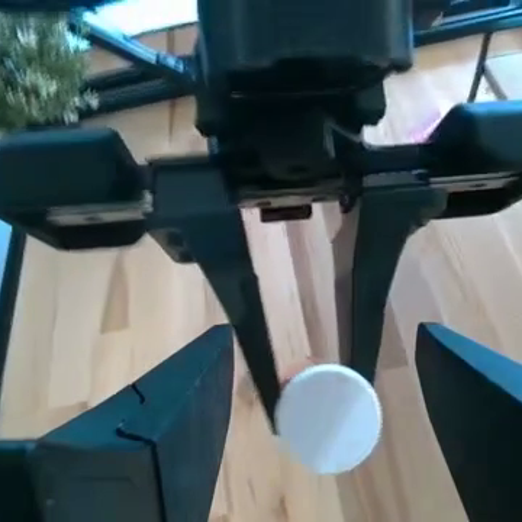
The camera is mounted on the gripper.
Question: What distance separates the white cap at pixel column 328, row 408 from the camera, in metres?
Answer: Roughly 0.117m.

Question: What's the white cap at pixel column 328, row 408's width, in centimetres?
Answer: It measures about 2.8cm.

